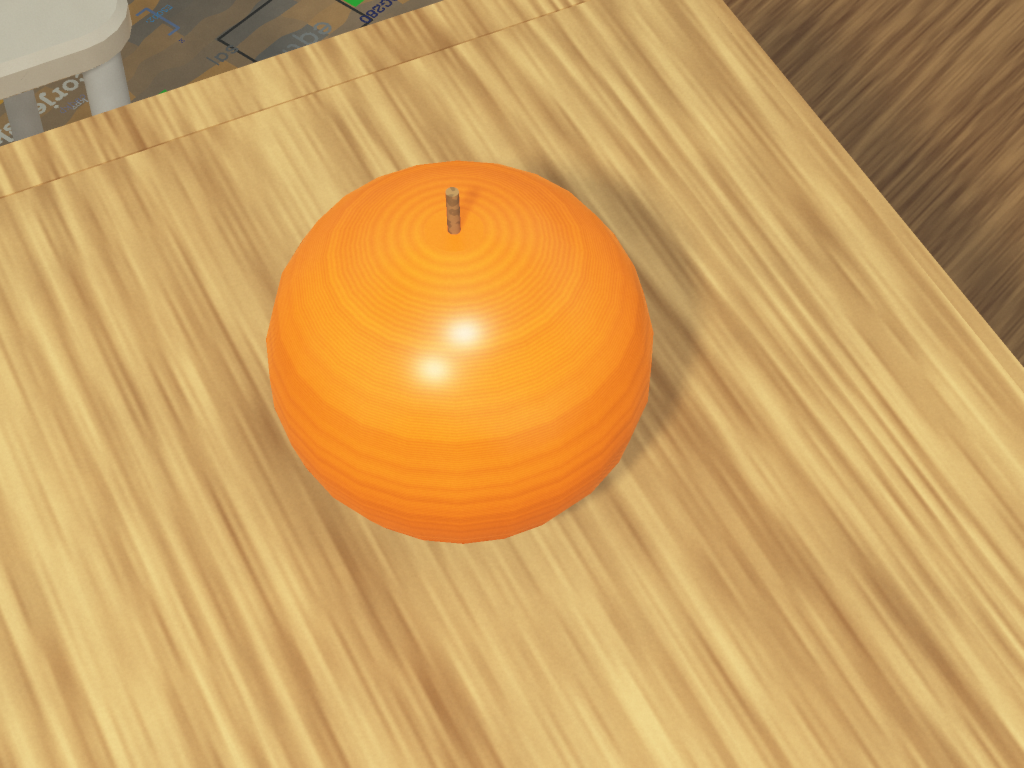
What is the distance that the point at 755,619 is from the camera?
1.442 ft

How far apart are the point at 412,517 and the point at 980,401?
13.4 cm

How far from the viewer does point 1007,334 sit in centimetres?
78.4

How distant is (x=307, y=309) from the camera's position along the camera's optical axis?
0.414 m

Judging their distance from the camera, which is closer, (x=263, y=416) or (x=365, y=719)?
(x=365, y=719)

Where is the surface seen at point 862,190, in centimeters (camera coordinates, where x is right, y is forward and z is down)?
(8.2, 51.4, -4.5)

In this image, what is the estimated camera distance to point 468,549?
45.1 cm

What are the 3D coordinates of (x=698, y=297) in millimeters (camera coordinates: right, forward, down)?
(42, 493, -19)

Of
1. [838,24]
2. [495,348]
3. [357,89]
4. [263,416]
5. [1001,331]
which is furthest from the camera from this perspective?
[838,24]

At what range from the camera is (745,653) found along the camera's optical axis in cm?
43.4

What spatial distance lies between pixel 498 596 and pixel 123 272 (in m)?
0.124

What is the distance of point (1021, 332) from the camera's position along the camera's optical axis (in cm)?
78.4

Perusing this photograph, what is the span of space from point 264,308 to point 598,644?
0.115 m

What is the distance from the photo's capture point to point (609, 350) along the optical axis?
1.355 ft

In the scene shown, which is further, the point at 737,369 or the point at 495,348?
the point at 737,369

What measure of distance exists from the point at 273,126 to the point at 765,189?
0.391ft

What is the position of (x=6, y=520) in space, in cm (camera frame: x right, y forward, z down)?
(-10.5, 45.7, 2.8)

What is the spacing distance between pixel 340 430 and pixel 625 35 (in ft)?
0.584

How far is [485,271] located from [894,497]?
0.109m

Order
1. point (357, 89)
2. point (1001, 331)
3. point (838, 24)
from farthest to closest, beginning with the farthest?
point (838, 24)
point (1001, 331)
point (357, 89)

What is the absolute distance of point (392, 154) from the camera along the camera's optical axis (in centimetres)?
52.3

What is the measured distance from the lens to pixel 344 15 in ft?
7.021
